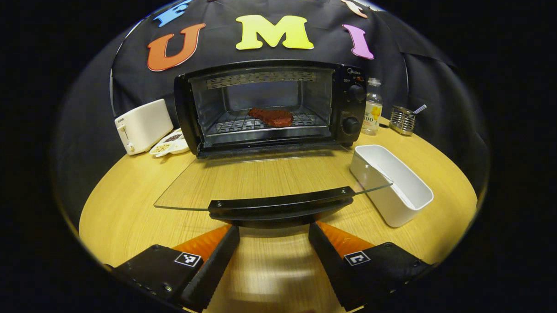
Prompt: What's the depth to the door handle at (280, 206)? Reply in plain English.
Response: 11 centimetres, roughly.

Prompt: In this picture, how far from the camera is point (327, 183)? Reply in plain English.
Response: Looks like 21 centimetres.

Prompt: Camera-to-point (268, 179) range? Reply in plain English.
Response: Roughly 22 centimetres from the viewpoint.

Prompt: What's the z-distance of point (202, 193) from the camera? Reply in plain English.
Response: Depth: 20 centimetres.

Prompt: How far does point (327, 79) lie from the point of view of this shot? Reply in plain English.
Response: Maybe 22 centimetres.

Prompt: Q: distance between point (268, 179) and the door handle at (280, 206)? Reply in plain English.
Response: Somewhere around 12 centimetres.

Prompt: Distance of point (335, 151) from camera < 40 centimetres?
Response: Yes

